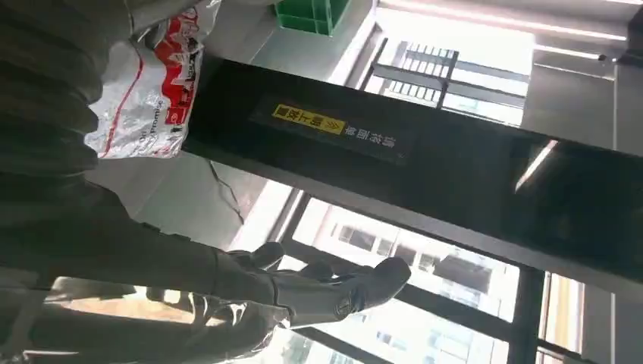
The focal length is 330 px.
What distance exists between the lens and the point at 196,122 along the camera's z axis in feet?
1.424

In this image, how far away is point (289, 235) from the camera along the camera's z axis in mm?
3323

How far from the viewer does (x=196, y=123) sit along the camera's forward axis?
0.433 metres

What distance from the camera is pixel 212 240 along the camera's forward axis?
70.6 cm

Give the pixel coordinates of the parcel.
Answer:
(152, 92)
